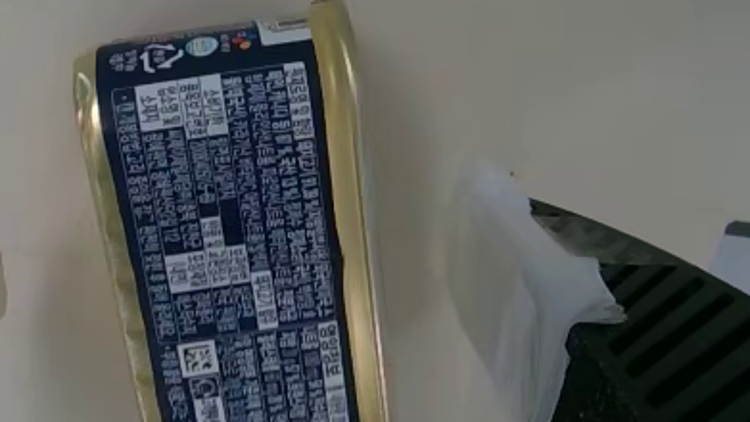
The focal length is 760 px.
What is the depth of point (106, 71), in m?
0.13
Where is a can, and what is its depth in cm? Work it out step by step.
Location: (219, 131)
Edge pixels: (107, 254), (366, 229)
Apparent span = √((366 - 107)² + (254 - 229)²) = 260 px
Actual span ≈ 4.8 cm
Distance from the camera = focal length · actual span / apparent span = 760 · 4.8 / 260 = 14.0 cm
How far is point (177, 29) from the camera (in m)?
0.18
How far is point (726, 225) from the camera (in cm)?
21.0
